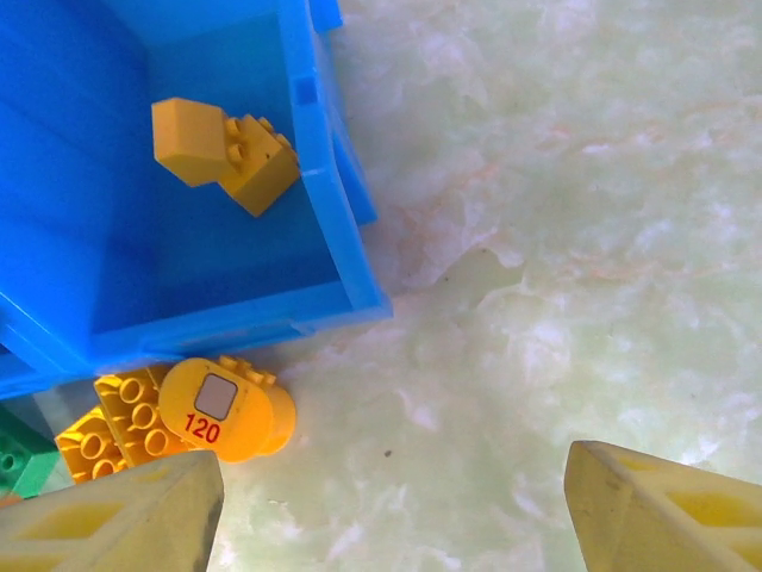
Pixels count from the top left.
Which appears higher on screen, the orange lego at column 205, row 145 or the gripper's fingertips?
The orange lego at column 205, row 145.
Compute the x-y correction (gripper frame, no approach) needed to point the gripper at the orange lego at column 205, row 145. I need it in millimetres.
Left: 90 mm, then up: 40 mm.
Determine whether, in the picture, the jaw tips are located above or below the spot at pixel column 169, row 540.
Above.
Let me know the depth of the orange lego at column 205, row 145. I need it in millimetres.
227 mm.
